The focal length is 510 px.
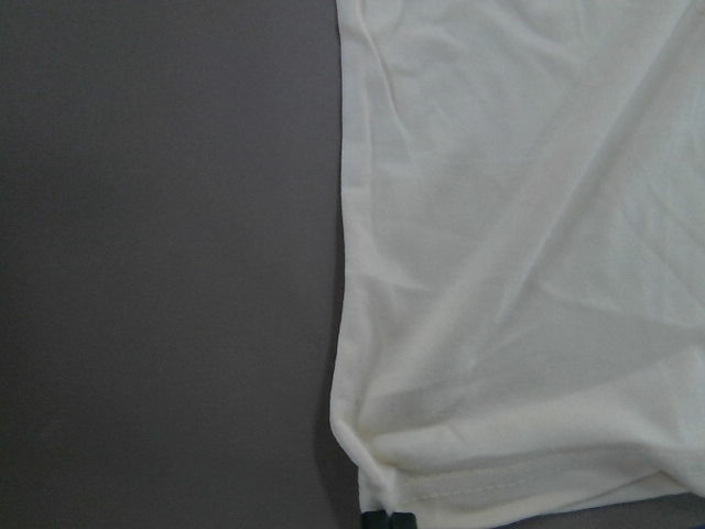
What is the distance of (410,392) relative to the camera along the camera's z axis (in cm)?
17.1

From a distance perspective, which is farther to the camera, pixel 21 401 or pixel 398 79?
pixel 398 79

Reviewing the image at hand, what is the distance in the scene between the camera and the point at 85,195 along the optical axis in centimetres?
16.9

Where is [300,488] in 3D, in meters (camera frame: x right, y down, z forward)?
(-0.017, 0.072, 0.167)

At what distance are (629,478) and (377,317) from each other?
0.349ft

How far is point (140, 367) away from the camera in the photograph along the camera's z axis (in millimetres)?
165

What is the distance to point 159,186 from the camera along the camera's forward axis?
172 mm

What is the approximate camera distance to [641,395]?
18.4 cm

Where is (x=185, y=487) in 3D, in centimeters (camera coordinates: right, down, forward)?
(-5.3, 7.0, 16.3)

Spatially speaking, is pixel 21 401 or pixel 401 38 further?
pixel 401 38

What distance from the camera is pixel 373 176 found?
180 mm

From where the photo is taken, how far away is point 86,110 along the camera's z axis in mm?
172

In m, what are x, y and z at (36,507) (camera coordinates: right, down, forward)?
(-0.097, 0.074, 0.157)

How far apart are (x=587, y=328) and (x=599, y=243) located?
0.106 feet

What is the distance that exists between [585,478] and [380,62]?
0.539 ft

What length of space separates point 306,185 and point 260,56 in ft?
0.160

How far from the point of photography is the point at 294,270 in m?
0.174

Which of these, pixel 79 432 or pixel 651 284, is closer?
pixel 79 432

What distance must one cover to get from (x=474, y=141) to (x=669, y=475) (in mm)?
139

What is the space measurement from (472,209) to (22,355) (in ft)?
0.514

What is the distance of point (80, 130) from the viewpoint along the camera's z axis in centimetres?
17.1
